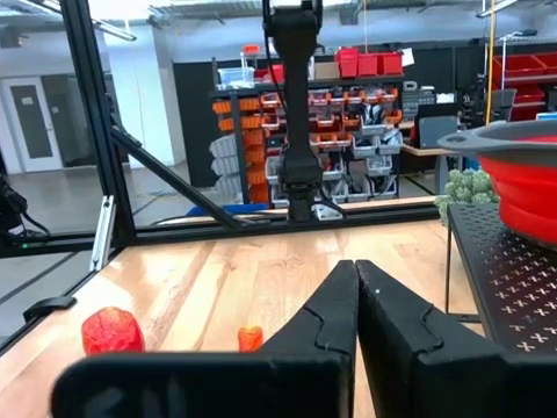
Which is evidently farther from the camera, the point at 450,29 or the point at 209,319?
the point at 450,29

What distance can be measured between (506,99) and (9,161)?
20.754 feet

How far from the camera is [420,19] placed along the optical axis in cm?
469.8

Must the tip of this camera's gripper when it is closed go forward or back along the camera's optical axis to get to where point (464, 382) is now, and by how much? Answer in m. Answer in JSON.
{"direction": "back", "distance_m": 0.068}

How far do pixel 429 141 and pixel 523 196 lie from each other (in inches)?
93.21

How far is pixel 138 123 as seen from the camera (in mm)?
5406

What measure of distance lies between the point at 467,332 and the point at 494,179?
0.263 metres

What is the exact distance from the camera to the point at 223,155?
3.349 m

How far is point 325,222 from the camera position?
79.2cm

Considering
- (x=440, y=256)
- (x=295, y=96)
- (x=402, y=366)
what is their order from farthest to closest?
1. (x=295, y=96)
2. (x=440, y=256)
3. (x=402, y=366)

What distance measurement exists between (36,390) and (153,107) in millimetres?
5375

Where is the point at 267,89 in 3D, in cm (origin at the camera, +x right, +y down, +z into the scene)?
(-7.5, -89.2, 286.6)

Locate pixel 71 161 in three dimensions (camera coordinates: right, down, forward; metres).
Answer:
(-2.769, -0.631, 5.383)

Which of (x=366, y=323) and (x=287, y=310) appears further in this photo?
(x=287, y=310)

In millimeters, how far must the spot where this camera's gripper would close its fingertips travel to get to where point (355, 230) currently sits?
676

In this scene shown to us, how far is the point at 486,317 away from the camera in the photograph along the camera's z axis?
0.651ft

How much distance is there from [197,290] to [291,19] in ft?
1.455

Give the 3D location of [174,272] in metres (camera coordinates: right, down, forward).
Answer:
(-0.175, 0.108, 0.664)

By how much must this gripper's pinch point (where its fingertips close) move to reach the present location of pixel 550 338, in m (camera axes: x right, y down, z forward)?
(0.112, 0.044, 0.064)

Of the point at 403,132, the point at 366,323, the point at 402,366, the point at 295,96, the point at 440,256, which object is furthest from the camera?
the point at 403,132

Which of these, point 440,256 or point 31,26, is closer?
point 440,256

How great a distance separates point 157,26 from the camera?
5178 mm

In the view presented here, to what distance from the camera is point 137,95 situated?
5343mm

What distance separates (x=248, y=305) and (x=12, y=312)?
113.55 inches

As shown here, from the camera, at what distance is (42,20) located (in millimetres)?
5041

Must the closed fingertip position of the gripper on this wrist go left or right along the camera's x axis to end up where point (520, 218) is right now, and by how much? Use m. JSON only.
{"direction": "right", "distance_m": 0.160}

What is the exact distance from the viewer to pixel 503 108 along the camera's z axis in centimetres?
409.7
